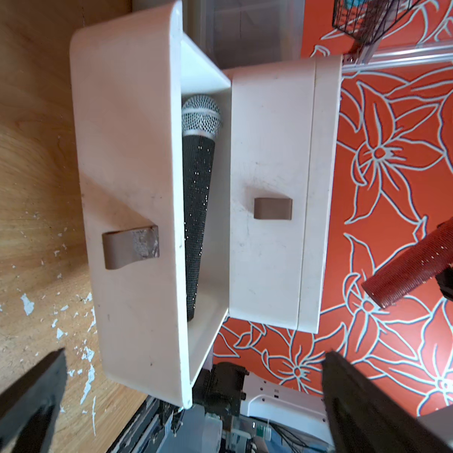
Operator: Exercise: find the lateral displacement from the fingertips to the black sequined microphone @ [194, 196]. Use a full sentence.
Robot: Lining my fingers up with the black sequined microphone @ [194, 196] takes a sideways move of 0.5 cm to the right.
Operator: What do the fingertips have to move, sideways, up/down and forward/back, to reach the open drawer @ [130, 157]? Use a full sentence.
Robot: In gripper coordinates, the offset from the fingertips to the open drawer @ [130, 157] is 3.8 cm to the left, 4.7 cm up and 10.1 cm forward.
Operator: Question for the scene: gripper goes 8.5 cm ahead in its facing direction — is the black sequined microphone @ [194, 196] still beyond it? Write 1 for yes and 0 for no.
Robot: 1
